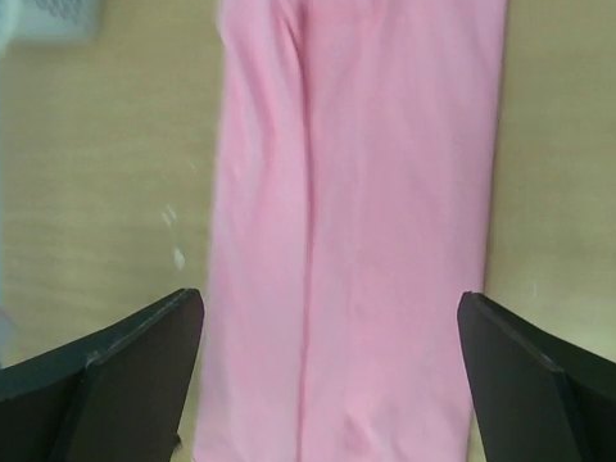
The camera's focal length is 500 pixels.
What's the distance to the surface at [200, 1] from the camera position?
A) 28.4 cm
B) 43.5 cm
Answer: B
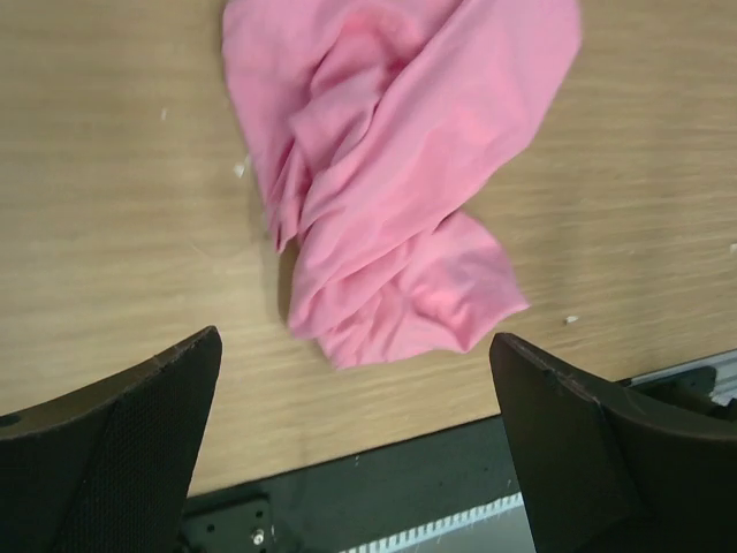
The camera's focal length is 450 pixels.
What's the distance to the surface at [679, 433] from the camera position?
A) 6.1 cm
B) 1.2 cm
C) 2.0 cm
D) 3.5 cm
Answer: A
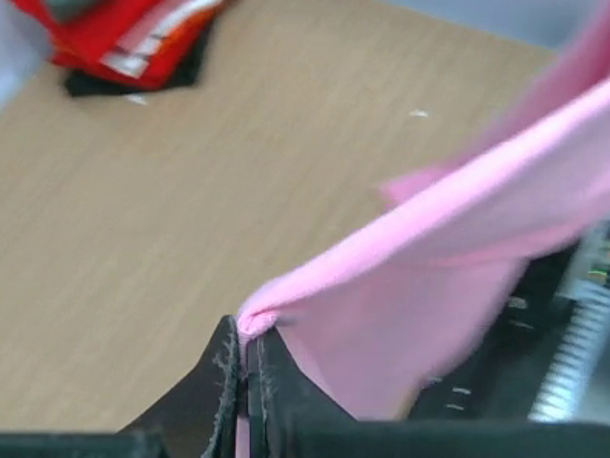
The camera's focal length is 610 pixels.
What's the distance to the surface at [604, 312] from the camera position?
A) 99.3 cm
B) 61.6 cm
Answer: B
